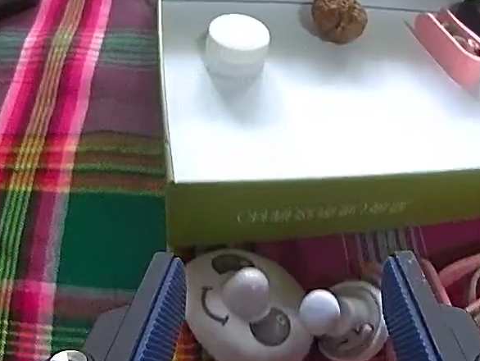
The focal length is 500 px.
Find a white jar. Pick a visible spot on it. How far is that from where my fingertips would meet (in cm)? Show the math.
Where the fingertips would meet: at (281, 267), depth ≈ 13.1 cm
White jar: at (236, 47), depth ≈ 20.6 cm
Forward = object depth - fingertip depth = 20.6 - 13.1 = 7.5 cm
Right of the fingertips ≈ -1.9 cm
Down from the fingertips ≈ -7.2 cm
Total distance = √(forward² + right² + down²) = √(7.5² + (-1.9)² + (-7.2)²) = 10.6 cm
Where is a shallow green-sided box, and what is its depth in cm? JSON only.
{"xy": [398, 207], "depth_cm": 16.8}
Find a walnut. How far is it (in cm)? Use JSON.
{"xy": [338, 14], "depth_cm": 23.7}
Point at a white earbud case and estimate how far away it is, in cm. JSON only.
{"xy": [234, 322], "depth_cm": 12.9}
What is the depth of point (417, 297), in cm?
9.8
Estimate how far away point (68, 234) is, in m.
0.160
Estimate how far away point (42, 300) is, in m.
0.143
